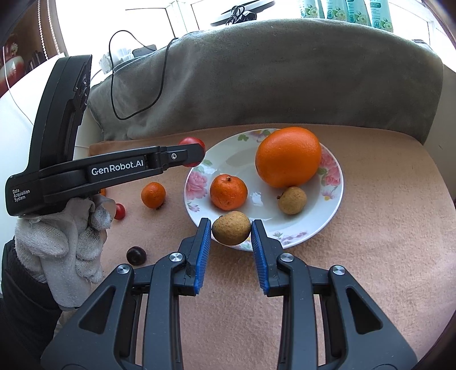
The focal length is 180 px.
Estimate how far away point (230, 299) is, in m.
0.129
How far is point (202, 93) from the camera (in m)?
0.254
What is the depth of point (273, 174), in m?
0.175
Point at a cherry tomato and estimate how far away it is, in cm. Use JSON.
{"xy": [119, 208], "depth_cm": 23.1}
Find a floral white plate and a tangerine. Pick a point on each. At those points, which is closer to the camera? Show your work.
Floral white plate: pixel (231, 157), depth ≈ 24.3 cm
Tangerine: pixel (288, 156), depth ≈ 16.2 cm
Depths: 16.2 < 24.3
Closer to the camera: tangerine
